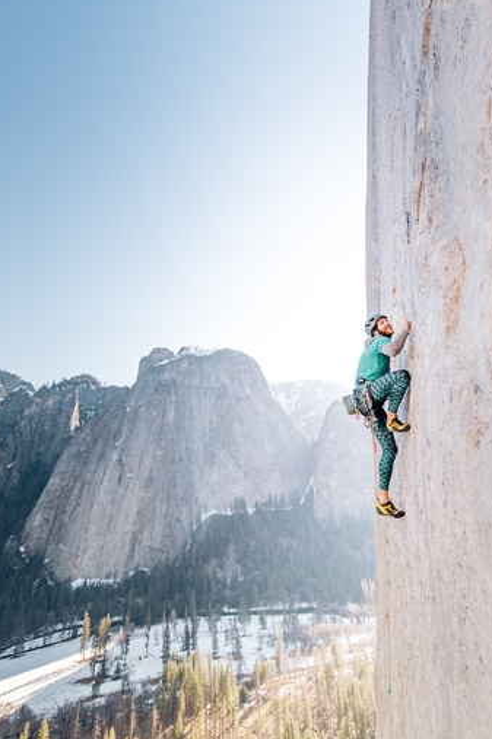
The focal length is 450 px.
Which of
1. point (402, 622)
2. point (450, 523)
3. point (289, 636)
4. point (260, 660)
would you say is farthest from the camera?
point (289, 636)

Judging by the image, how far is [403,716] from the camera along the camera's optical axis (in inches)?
162

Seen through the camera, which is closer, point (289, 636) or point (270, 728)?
point (270, 728)

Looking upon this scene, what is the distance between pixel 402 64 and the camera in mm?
4094

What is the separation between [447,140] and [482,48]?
24.5 inches

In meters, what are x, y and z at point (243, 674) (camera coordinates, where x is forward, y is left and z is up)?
(54.52, 0.27, -34.83)

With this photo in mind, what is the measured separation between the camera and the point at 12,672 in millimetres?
60031

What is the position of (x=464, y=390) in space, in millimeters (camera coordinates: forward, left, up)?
(2417, -1190, -104)

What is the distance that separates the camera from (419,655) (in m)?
3.54

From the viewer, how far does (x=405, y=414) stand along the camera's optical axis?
4039mm

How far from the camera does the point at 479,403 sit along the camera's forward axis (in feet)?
7.31

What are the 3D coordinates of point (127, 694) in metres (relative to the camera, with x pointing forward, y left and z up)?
(50.33, 12.44, -34.04)

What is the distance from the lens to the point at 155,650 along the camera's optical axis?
6175cm

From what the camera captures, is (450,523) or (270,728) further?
(270,728)

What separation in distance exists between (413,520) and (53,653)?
250ft

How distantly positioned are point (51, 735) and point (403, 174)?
184ft

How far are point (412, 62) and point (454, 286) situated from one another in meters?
2.34

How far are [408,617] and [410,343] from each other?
7.81 feet

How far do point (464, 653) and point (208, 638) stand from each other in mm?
72625

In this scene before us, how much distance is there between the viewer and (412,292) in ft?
12.5

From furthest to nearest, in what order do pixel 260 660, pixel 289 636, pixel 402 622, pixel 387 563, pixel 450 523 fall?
pixel 289 636, pixel 260 660, pixel 387 563, pixel 402 622, pixel 450 523

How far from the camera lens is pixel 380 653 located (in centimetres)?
593

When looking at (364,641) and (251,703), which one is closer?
(251,703)
